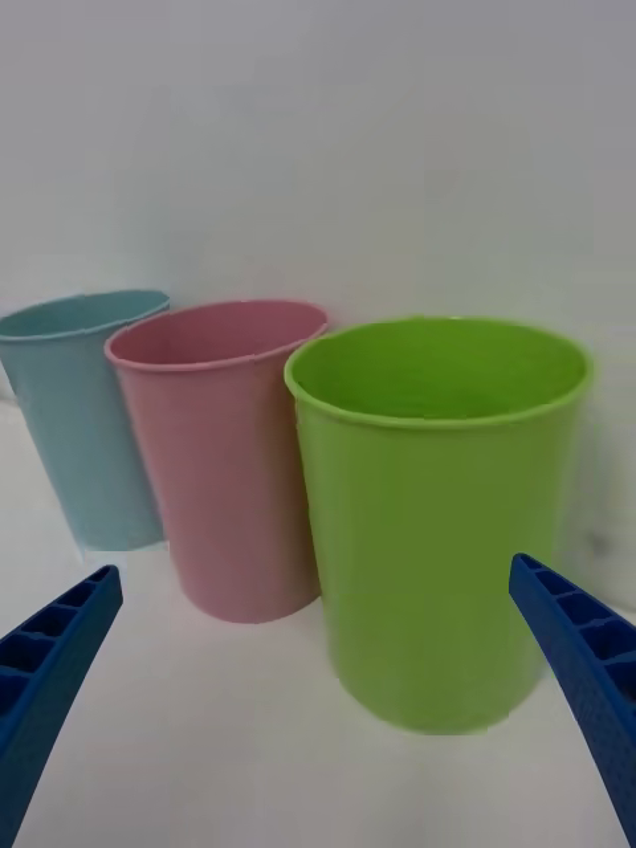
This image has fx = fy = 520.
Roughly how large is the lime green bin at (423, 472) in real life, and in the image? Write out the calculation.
True size ≈ 26.5 cm
Opposite edges: (379, 716), (447, 318)
Size in the image = √((447 − 379)² + (716 − 318)²) = 404 px
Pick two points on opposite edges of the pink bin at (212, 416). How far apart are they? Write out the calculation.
True size ≈ 26.1 cm
Opposite edges: (216, 304), (216, 615)
Size in the image = 615 − 304 = 311 px
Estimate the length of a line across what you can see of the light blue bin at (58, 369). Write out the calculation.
True size ≈ 26.0 cm
Opposite edges: (84, 296), (84, 546)
Size in the image = 546 − 296 = 250 px
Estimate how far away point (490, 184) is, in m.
0.327
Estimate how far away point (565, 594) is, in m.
0.120
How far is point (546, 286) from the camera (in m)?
0.335
